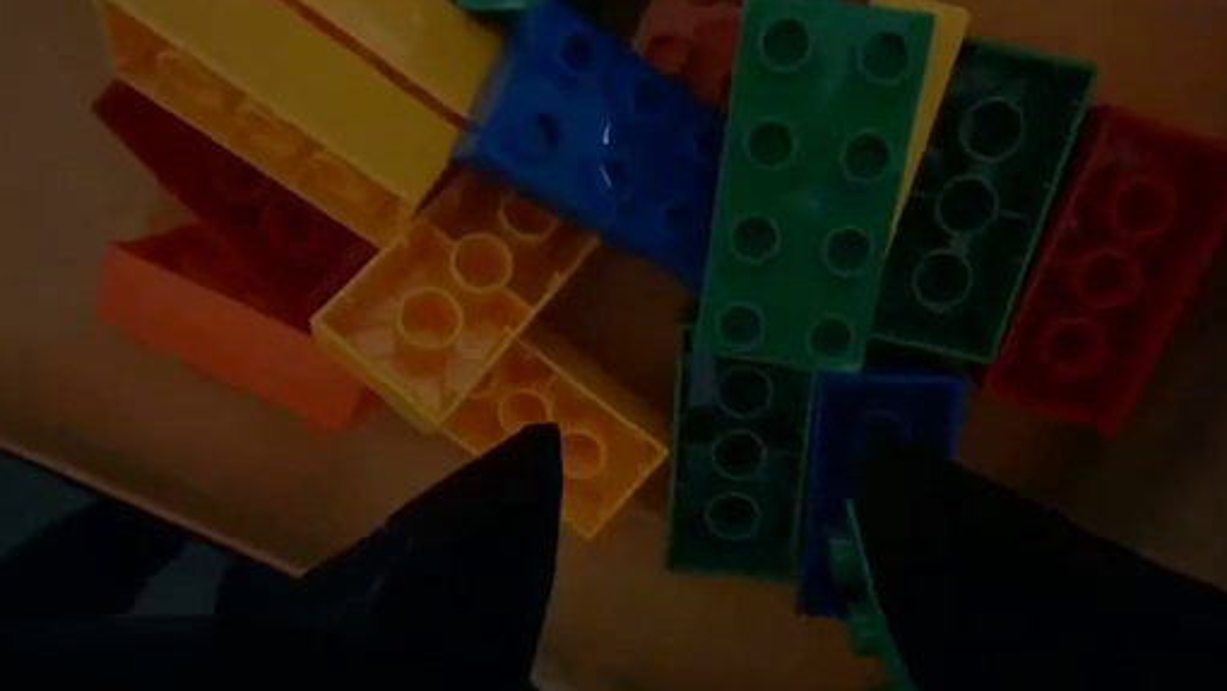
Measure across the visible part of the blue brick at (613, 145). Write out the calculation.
Real size ~ 3.2 cm
Endpoints: (573, 219), (655, 69)
Apparent size = sqrt((655 - 573)**2 + (219 - 69)**2) = 171 px
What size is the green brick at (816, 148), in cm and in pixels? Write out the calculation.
Real size ~ 6.3 cm
Endpoints: (782, 364), (840, 3)
Apparent size = sqrt((840 - 782)**2 + (364 - 3)**2) = 366 px
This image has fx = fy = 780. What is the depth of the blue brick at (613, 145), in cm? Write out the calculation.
Distance = focal length * real size / apparent size = 780 * 3.2 / 171 = 14.6 cm
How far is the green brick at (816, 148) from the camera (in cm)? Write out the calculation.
Distance = focal length * real size / apparent size = 780 * 6.3 / 366 = 13.4 cm
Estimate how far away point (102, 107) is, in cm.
16.3
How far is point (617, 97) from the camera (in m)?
0.147
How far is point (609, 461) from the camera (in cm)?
19.0
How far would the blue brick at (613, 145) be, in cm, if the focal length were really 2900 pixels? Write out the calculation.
Distance = focal length * real size / apparent size = 2900 * 3.2 / 171 = 54.3 cm
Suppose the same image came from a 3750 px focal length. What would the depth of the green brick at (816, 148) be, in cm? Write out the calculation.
Distance = focal length * real size / apparent size = 3750 * 6.3 / 366 = 64.5 cm
